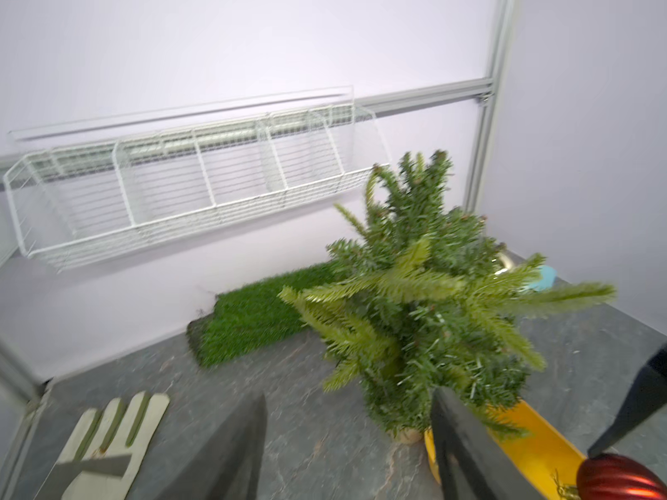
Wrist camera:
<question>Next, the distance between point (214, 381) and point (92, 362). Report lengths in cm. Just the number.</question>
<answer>29.4</answer>
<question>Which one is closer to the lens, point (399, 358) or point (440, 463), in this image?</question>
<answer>point (440, 463)</answer>
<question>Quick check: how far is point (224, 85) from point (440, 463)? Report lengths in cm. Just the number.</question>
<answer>58.0</answer>
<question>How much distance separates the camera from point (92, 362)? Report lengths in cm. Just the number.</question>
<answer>61.7</answer>
